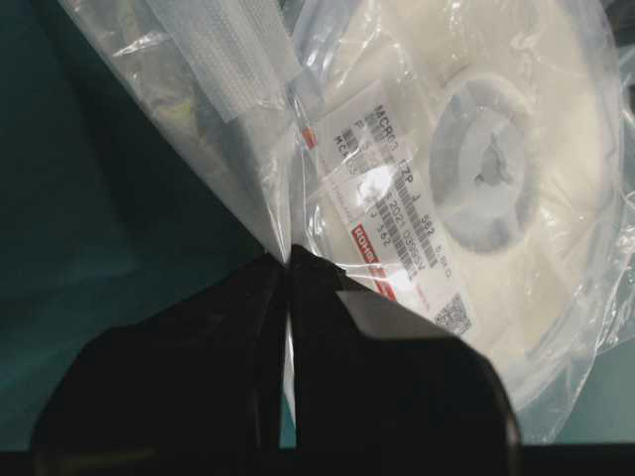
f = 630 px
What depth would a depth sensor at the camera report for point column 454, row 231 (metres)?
The depth is 0.20 metres.
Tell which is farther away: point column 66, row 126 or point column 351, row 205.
Point column 351, row 205 is further away.
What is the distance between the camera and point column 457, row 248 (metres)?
0.20 metres from the camera.
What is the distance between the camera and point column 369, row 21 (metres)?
Depth: 0.18 metres.
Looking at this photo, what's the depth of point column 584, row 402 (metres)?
Point column 584, row 402 sits about 0.27 metres away.
